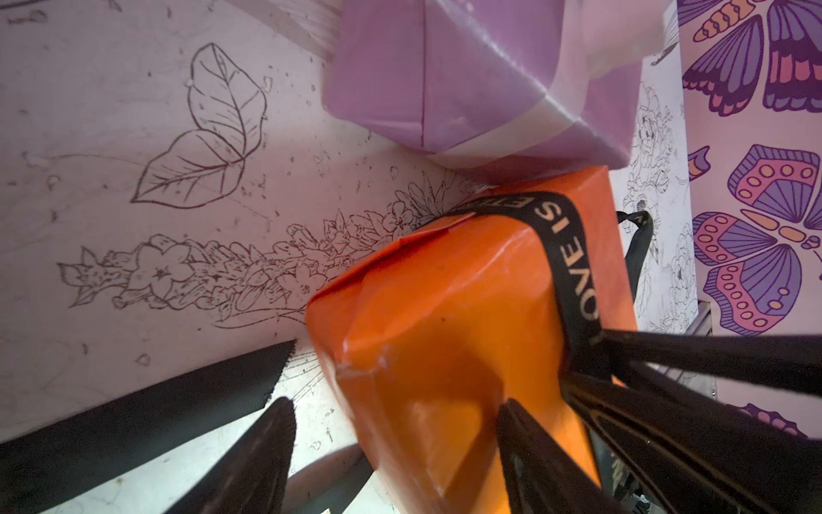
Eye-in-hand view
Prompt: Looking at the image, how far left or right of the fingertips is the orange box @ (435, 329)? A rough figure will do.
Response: Right: 1 centimetre.

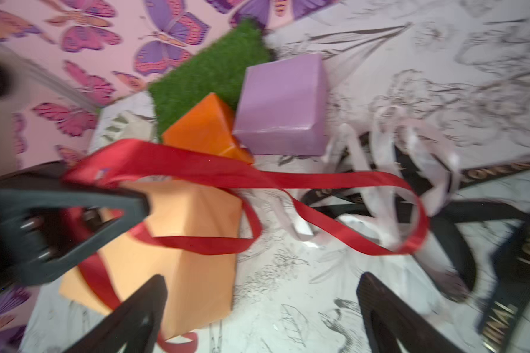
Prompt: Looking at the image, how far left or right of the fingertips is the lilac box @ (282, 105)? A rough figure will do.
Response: Right: 3 centimetres.

